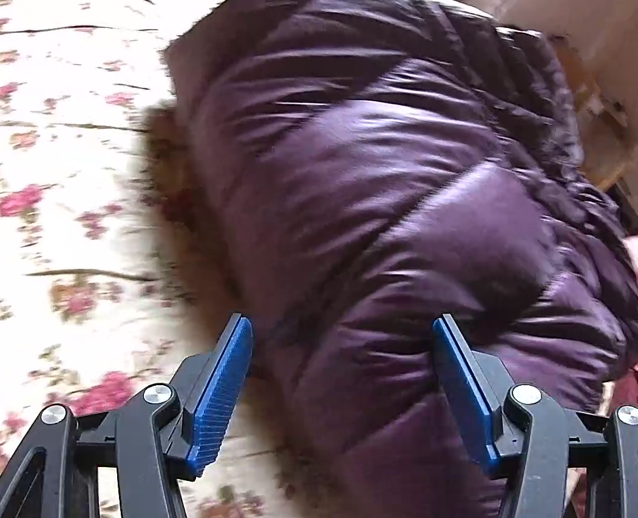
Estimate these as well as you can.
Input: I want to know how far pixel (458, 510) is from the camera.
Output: 10.2 cm.
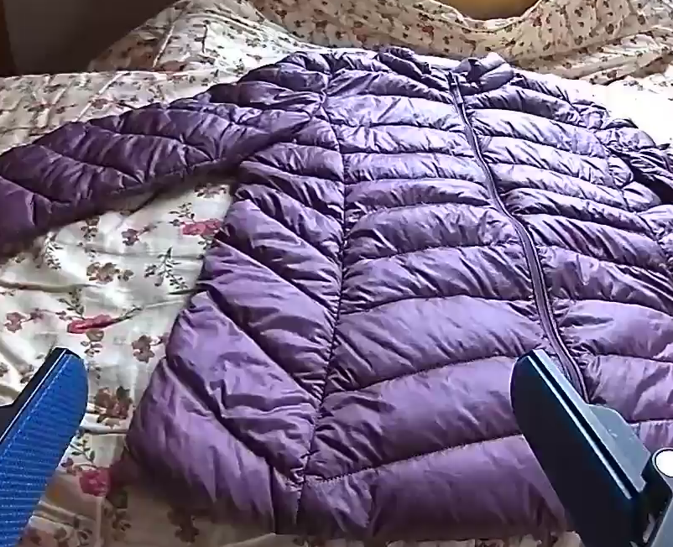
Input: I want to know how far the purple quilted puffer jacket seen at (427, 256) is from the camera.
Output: 36.1 cm.
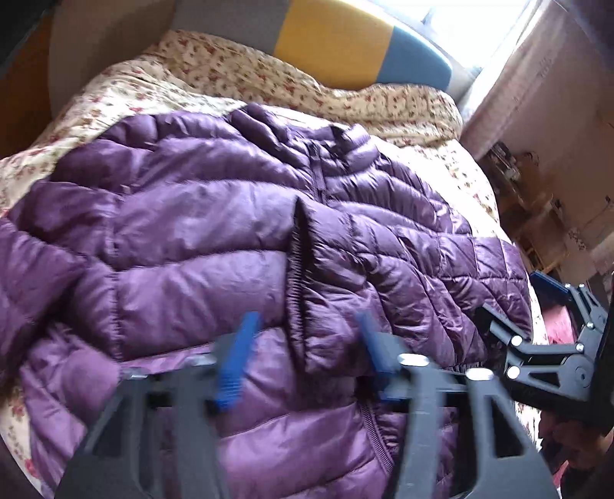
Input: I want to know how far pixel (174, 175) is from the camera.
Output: 15.0 cm.
